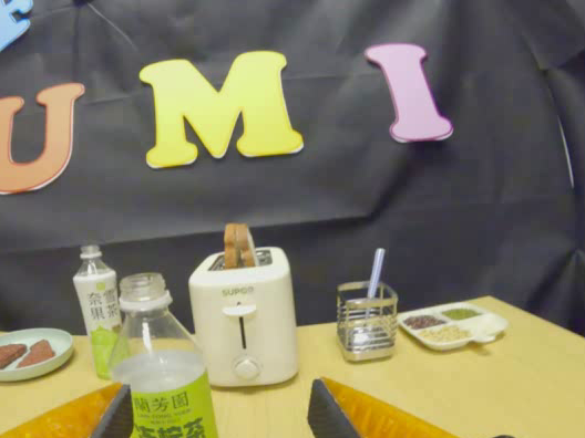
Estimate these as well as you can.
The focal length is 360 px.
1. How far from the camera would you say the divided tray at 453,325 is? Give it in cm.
50.1 cm
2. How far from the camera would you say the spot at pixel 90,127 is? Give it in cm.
66.4 cm
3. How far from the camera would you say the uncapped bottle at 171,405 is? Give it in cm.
15.8 cm
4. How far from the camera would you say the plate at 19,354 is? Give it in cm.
40.7 cm
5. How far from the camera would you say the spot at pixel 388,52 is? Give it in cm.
74.1 cm
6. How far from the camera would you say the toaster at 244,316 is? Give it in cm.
38.3 cm
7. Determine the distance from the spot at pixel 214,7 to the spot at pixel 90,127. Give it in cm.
46.0 cm
